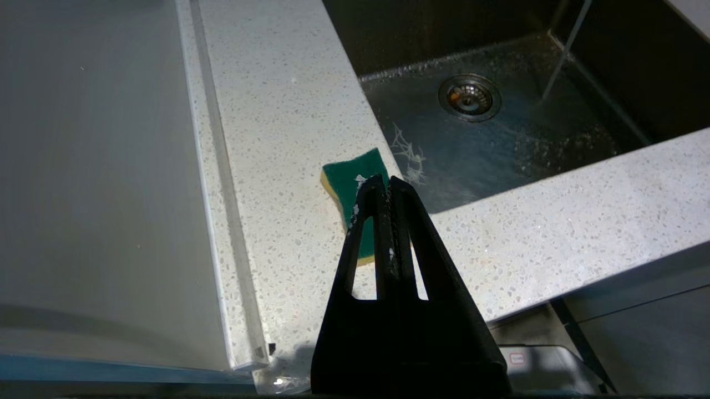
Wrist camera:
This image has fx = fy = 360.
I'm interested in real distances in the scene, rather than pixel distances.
The distance from the spot at pixel (648, 138) to the spot at pixel (503, 173) is 25.0cm.
The range from the camera to the spot at pixel (361, 153) is 34.6cm.
Taking the spot at pixel (534, 287) as the reference, the spot at pixel (503, 173) is farther away by 29.4cm.
The depth at the spot at pixel (411, 94) is 66.8cm.
The spot at pixel (466, 74) lies at roughly 68.4cm from the camera.
Between the spot at pixel (238, 96) and the spot at pixel (466, 74), the distance is 46.7cm.
The photo places the spot at pixel (238, 96) at a depth of 38.6cm.
